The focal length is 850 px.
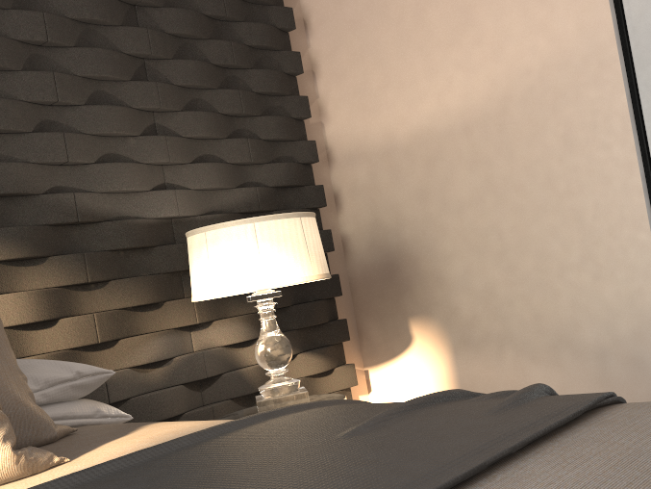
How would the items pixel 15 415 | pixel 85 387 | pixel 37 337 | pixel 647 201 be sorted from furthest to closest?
pixel 647 201 → pixel 37 337 → pixel 85 387 → pixel 15 415

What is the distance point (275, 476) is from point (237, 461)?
0.15m

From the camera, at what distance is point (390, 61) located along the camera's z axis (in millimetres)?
3658

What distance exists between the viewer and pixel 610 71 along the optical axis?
2975mm

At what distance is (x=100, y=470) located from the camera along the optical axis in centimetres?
130

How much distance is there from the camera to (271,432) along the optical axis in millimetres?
1385

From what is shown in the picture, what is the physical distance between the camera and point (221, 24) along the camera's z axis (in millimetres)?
3539

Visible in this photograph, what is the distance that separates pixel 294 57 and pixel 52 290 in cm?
155

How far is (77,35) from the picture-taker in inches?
119

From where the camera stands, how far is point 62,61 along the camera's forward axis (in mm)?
2973

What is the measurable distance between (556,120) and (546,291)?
66 centimetres

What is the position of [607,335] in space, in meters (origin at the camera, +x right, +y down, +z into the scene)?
(1.05, 0.34, 3.06)

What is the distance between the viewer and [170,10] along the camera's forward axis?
3.31 meters

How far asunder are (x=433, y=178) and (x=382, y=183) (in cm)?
28

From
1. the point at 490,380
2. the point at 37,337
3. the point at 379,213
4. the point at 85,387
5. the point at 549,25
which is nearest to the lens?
the point at 85,387

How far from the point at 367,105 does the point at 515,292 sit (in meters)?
1.08

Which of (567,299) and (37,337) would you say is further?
(567,299)

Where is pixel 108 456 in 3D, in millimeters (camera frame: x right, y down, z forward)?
(-385, 380, 1578)

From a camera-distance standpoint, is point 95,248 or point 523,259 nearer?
point 95,248

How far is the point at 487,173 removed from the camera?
3369 millimetres

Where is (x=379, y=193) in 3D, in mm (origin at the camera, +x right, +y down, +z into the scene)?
(241, -224, 3763)

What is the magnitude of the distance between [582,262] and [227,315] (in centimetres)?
137

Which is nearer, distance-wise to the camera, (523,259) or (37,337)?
(37,337)
